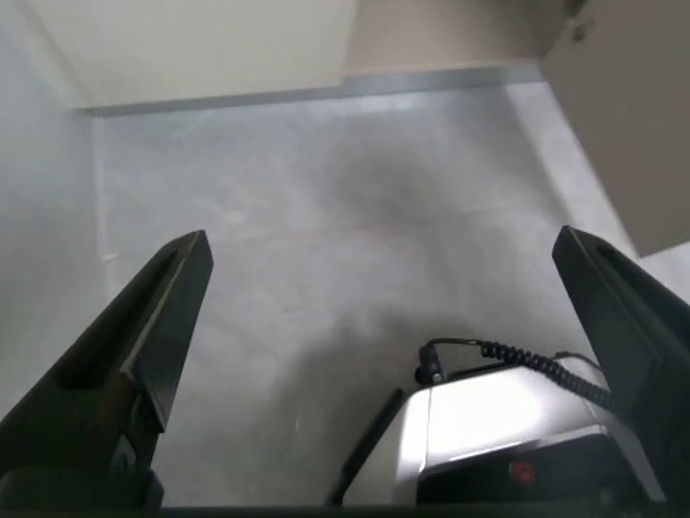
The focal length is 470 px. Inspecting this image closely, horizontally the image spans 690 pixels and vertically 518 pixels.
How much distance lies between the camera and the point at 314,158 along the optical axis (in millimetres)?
864

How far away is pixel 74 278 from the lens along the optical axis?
62.5cm

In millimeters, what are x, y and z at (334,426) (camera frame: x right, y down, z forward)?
(-18, 275, 764)

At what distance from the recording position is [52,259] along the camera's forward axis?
568 millimetres

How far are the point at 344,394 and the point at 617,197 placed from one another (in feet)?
1.845

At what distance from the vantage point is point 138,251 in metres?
0.778

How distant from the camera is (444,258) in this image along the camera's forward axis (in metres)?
0.857

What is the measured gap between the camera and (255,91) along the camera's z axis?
754 mm

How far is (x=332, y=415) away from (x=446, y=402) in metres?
0.274

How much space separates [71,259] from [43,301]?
3.90 inches

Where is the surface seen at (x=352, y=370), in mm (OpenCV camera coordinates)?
(13, 188, 787)

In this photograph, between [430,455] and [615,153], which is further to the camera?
[615,153]

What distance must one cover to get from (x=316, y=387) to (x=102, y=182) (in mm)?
493

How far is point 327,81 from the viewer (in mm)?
768

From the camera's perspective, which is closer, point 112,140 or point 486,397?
point 486,397

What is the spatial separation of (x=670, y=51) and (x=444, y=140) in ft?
1.258

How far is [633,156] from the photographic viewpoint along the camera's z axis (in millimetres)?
721

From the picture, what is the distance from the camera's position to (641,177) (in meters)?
0.720

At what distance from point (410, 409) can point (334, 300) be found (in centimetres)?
30.2

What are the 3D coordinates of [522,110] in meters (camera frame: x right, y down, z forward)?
(0.361, -0.303, 0.947)
